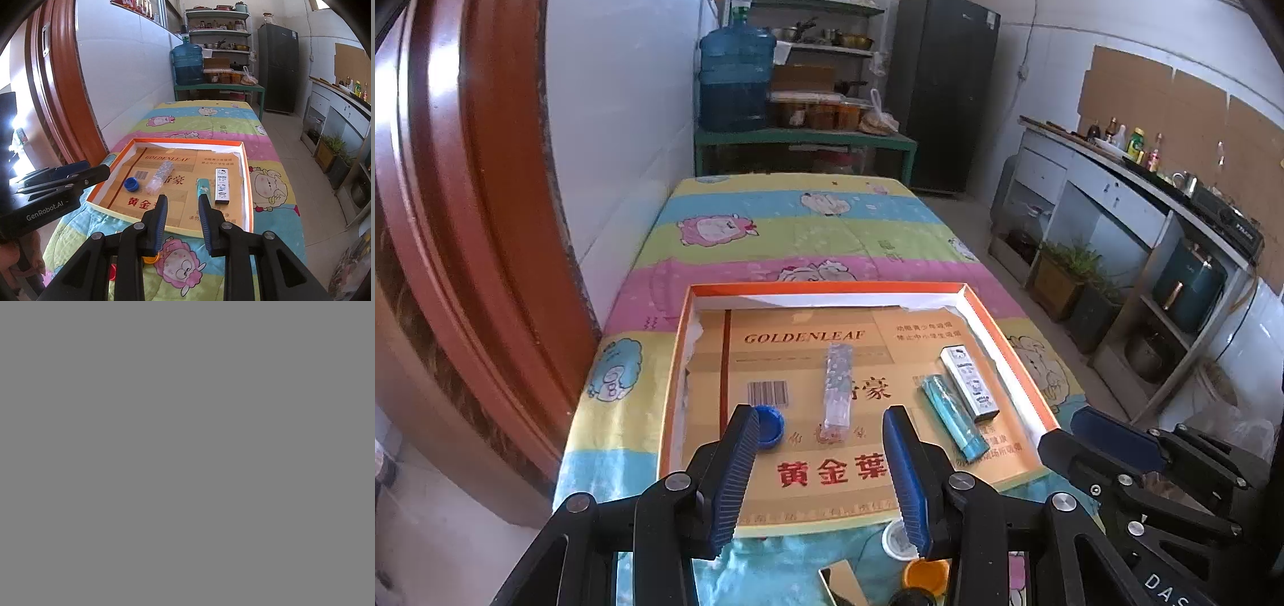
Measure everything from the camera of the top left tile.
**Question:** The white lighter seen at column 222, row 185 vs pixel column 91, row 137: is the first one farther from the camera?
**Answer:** no

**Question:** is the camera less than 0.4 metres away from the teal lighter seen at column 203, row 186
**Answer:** yes

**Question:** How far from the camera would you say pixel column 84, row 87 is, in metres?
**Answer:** 0.280 metres

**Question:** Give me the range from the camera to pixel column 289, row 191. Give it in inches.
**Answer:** 9.2 inches

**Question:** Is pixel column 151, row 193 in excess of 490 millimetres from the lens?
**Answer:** no

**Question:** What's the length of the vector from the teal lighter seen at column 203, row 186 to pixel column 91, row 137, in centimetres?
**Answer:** 33.7 centimetres

